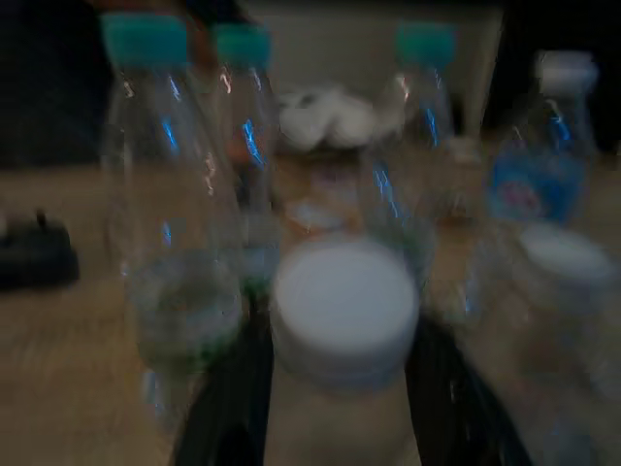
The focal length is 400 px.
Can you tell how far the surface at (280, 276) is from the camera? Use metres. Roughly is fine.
0.09

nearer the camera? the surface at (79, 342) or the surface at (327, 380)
surface at (327, 380)

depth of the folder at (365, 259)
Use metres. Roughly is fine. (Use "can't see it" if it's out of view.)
can't see it

